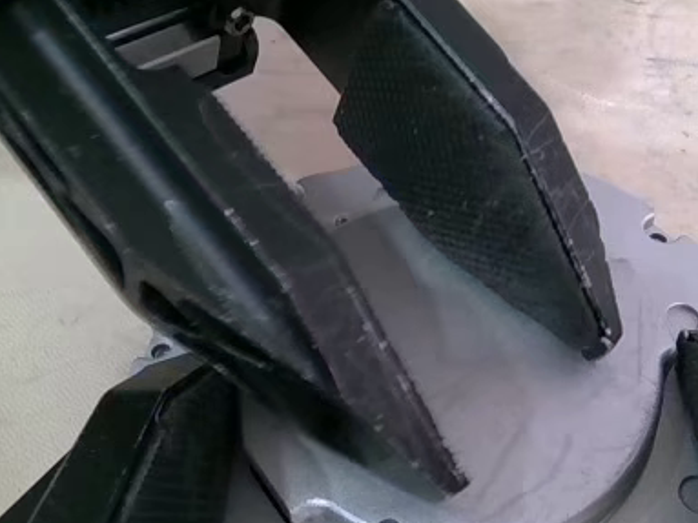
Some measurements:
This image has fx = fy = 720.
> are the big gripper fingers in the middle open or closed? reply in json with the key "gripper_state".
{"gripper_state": "open"}
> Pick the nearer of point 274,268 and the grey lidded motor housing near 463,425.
Point 274,268
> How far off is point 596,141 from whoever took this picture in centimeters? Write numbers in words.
Sixteen centimetres
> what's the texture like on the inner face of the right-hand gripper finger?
it's black with a fine, bumpy grid-like texture.
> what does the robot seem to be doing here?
it seems to be reaching its gripper over a flat grey metal part, maybe to pick it up or place it.
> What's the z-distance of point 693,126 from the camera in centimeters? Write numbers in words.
Sixteen centimetres
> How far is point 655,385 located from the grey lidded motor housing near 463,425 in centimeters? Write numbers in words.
Three centimetres
